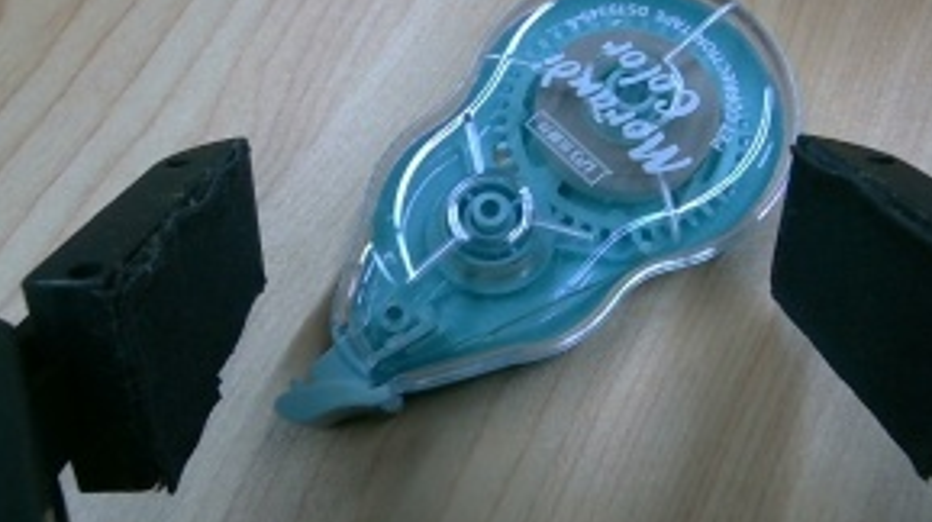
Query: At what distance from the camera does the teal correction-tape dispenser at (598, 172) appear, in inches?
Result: That's 4.2 inches.
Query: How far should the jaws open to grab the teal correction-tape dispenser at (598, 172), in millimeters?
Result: Just about 41 millimeters.
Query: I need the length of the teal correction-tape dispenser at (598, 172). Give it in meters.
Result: I make the teal correction-tape dispenser at (598, 172) about 0.082 meters.
